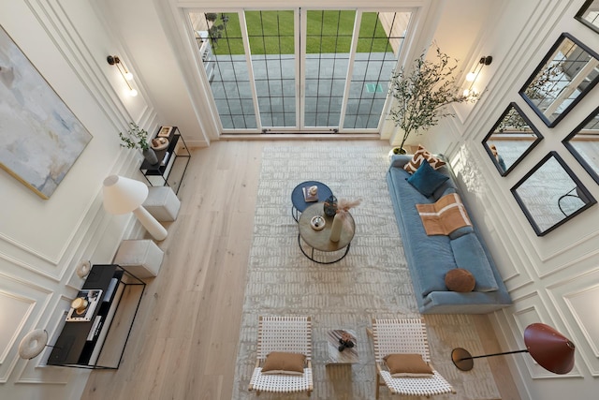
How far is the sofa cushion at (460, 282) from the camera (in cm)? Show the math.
Edges: (444, 280), (475, 280)
True size ≈ 33.0 cm
Size in pixels = 475 − 444 = 31 px
Focal length ≈ 280 px
Distance from the camera = focal length × true size ÷ size in pixels = 280 × 33.0 ÷ 31 = 298.1 cm
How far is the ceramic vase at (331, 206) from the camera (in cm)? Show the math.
Edges: (331, 194), (331, 217)
True size ≈ 28.2 cm
Size in pixels = 217 − 194 = 23 px
Distance from the camera = focal length × true size ÷ size in pixels = 280 × 28.2 ÷ 23 = 343.3 cm
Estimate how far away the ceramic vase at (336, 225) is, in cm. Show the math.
Edges: (340, 212), (334, 242)
True size ≈ 35.0 cm
Size in pixels = √((340 − 334)² + (242 − 212)²) = 31 px
Distance from the camera = focal length × true size ÷ size in pixels = 280 × 35.0 ÷ 31 = 316.1 cm
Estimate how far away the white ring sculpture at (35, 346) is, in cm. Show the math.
Edges: (20, 357), (46, 330)
True size ≈ 30.3 cm
Size in pixels = √((46 − 20)² + (357 − 330)²) = 37 px
Distance from the camera = focal length × true size ÷ size in pixels = 280 × 30.3 ÷ 37 = 229.3 cm
